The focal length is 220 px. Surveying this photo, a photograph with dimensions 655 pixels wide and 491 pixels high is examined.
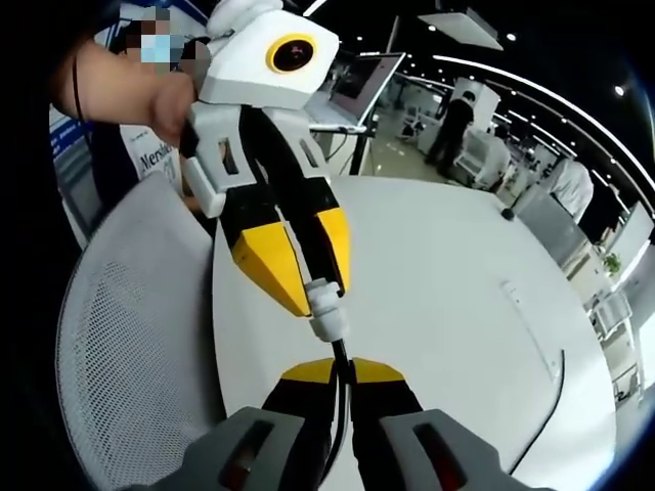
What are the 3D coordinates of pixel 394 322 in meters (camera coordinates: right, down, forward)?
(0.083, 0.099, 0.292)

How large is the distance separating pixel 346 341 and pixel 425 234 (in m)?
0.314

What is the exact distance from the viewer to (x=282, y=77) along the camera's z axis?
0.305 ft

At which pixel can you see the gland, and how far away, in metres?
[328, 312], 0.104 metres

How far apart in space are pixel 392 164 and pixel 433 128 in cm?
135.0

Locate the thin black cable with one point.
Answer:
(343, 376)

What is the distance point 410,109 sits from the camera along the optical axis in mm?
3431

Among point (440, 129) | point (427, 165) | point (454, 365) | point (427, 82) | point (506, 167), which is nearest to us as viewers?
point (454, 365)

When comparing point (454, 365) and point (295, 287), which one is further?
point (454, 365)

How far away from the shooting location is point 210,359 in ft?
0.712

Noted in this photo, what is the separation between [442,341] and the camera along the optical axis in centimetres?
28.1

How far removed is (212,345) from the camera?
0.232 meters

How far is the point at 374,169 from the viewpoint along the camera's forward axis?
8.210 ft

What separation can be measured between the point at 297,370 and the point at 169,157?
2.428ft

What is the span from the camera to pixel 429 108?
3783mm

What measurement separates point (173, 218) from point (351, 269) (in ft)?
0.942

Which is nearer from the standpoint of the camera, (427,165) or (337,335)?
(337,335)

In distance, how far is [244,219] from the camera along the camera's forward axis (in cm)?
8.9

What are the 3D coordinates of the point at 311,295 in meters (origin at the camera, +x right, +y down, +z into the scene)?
(-0.012, 0.020, 0.104)

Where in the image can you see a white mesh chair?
(134, 349)
